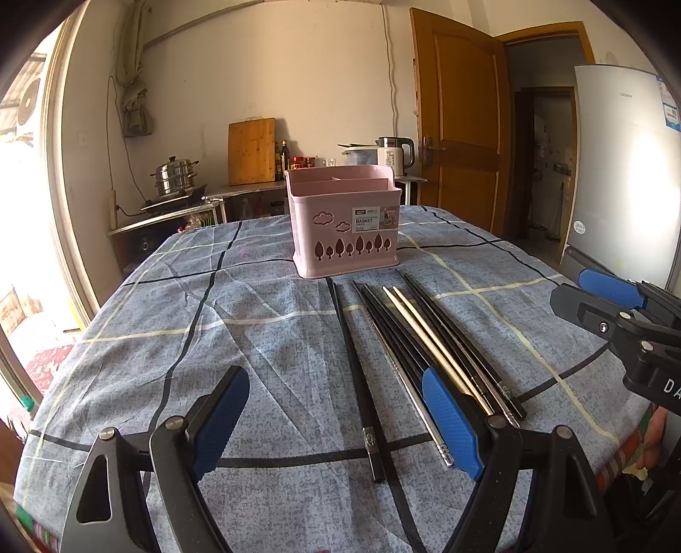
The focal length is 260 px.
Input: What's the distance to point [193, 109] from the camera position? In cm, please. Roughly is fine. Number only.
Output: 121
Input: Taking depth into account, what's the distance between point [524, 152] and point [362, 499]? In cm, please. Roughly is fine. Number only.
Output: 357
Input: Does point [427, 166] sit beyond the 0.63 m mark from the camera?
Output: Yep.
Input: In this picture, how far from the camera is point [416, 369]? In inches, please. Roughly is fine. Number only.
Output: 8
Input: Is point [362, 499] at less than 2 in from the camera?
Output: Nope.
